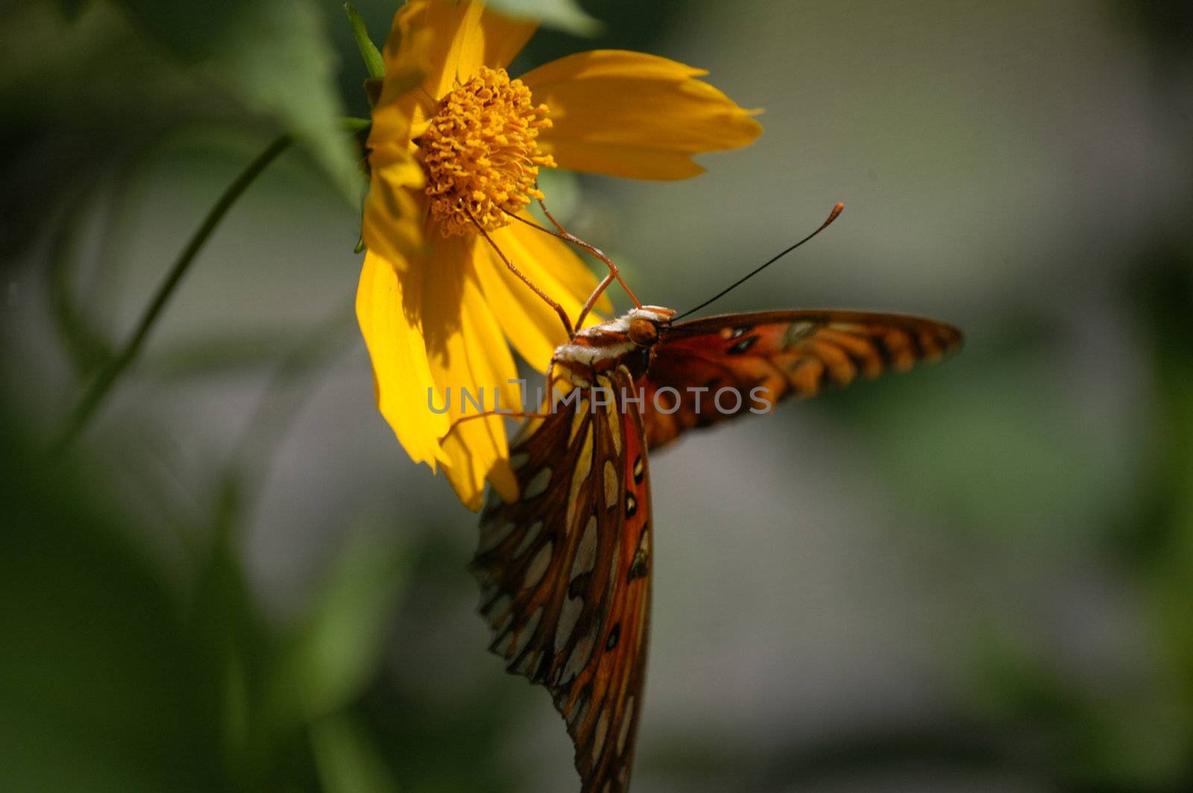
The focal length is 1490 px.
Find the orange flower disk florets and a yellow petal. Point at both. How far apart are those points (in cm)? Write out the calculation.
Orange flower disk florets: at (483, 153), depth ~ 10.9 cm
Yellow petal: at (468, 371), depth ~ 11.3 cm
Gap in the image plane ~ 1.6 cm
Depth gap = 11.3 - 10.9 = 0.4 cm
Total distance = sqrt(gap in the image plane**2 + depth gap**2) = sqrt(1.6**2 + 0.4**2) = 1.6 cm
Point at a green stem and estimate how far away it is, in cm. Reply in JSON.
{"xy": [164, 295], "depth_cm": 9.5}
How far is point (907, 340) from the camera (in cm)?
11.6
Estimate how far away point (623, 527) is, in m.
0.107
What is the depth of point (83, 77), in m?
0.125
